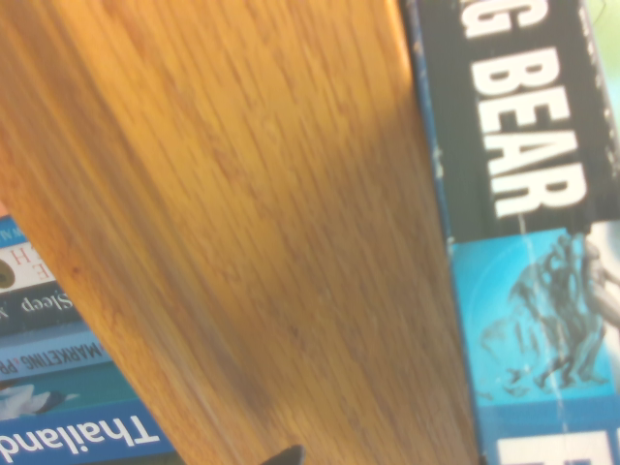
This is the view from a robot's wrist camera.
cover in frame = True
the spot at pixel <202, 346> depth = 151 mm
nearer the camera, the spot at pixel <325, 389> or the spot at pixel <500, 338> = The spot at pixel <500, 338>
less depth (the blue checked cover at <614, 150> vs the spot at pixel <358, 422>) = Not visible
